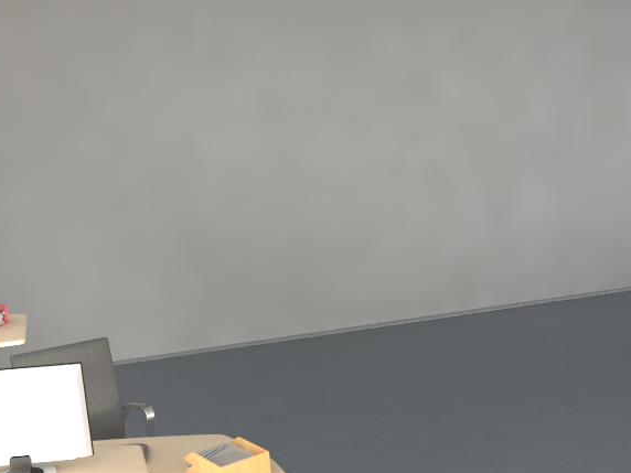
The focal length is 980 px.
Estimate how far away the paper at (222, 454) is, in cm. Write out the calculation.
Opposite edges: (196, 453), (254, 453)
True size ≈ 23.6 cm
Apparent size = 254 - 196 = 58 px
Depth = focal length * true size / apparent size = 980 * 23.6 / 58 = 398.8 cm
